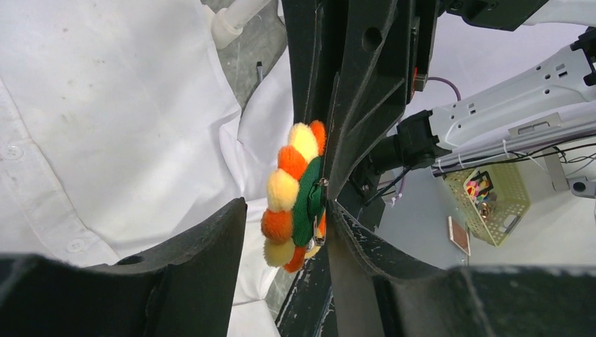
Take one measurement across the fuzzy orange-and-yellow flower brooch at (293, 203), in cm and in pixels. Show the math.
Real size ≈ 6.6 cm
Edge pixels: (293, 272), (294, 125)
Size in the image = √((294 − 293)² + (272 − 125)²) = 147 px
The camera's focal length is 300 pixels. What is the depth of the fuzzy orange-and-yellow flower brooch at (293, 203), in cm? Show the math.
Distance from the camera = focal length × real size ÷ size in the image = 300 × 6.6 ÷ 147 = 13.5 cm
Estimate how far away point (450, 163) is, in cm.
84.7
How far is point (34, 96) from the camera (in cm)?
23.7
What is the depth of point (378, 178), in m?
0.593
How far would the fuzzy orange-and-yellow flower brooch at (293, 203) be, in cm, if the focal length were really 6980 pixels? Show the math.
Distance from the camera = focal length × real size ÷ size in the image = 6980 × 6.6 ÷ 147 = 313.4 cm
